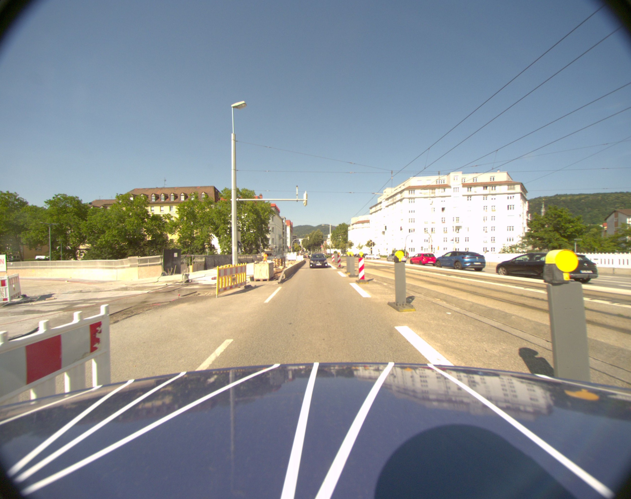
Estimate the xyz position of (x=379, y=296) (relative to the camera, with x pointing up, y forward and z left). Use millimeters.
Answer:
(-1588, 7956, -2255)

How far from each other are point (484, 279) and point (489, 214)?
205 ft

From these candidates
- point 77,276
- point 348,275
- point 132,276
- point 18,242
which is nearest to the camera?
point 348,275

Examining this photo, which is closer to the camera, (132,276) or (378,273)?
(378,273)

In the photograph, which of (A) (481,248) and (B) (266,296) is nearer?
(B) (266,296)

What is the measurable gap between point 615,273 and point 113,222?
225ft

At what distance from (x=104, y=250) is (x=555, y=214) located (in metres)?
88.2

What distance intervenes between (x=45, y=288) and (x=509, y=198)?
274ft

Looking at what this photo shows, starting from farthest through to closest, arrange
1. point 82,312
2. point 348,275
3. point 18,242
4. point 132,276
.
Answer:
point 18,242
point 132,276
point 348,275
point 82,312

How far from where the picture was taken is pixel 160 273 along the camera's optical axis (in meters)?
17.2

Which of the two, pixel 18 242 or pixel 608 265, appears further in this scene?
pixel 18 242

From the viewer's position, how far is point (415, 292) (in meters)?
7.95

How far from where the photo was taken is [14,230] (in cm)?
5043

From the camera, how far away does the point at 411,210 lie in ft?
208

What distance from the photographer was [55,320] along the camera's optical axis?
6.59 m

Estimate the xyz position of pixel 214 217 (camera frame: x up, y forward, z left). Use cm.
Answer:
(690, 4453, 2049)

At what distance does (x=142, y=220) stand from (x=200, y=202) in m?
16.8

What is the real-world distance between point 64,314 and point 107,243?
52.6 meters

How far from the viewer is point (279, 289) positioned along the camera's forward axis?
1010cm

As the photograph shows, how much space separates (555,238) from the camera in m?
42.1

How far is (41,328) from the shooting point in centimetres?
588

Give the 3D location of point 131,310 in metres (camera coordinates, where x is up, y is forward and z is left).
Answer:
(-1.93, 7.36, 6.15)

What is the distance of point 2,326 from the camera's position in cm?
622
